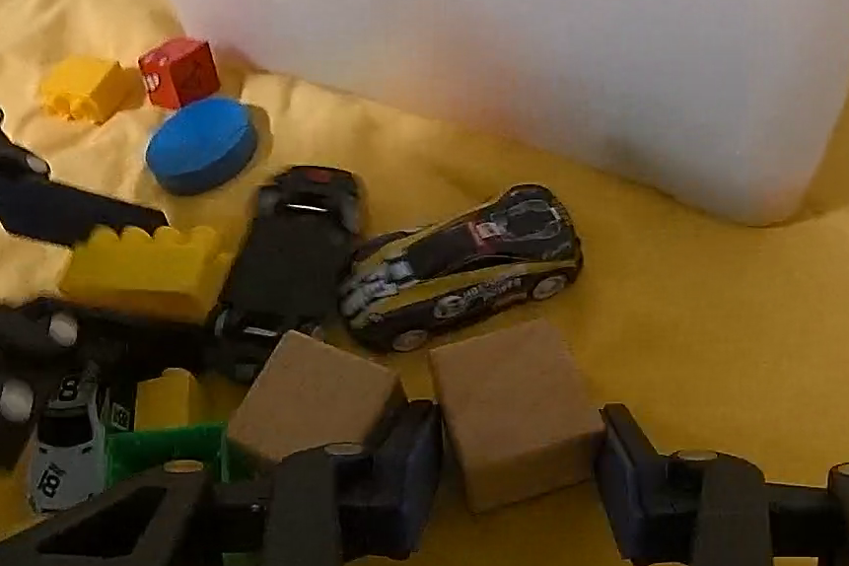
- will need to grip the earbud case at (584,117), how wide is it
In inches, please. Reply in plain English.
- I can't spot any earbud case.
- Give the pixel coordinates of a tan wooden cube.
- (518,411)
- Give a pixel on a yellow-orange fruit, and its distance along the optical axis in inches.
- I don't see the yellow-orange fruit anywhere in the frame.
